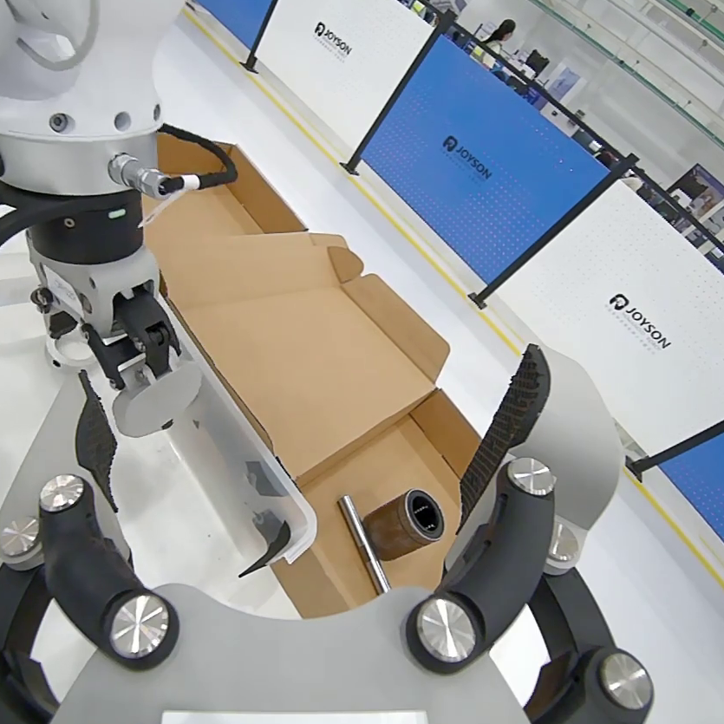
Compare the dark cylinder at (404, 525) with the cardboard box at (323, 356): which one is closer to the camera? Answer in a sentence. It's the dark cylinder.
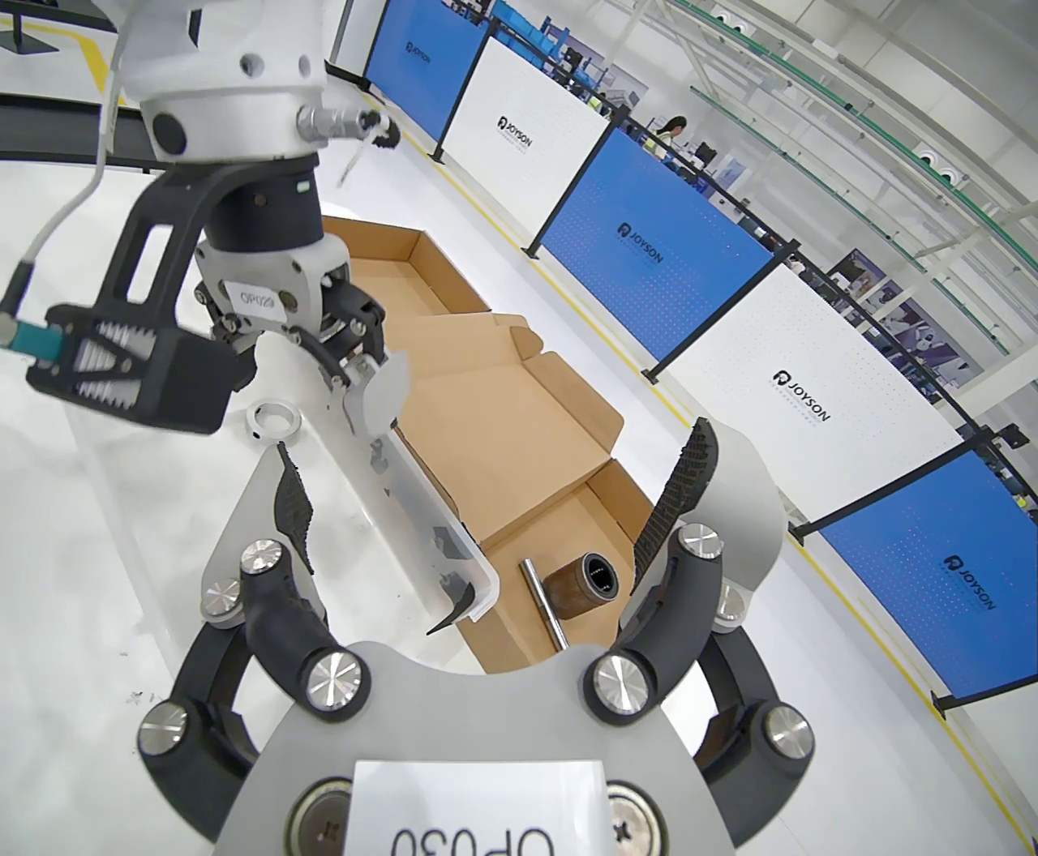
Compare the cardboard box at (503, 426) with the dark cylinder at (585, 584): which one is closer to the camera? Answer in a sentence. It's the dark cylinder.
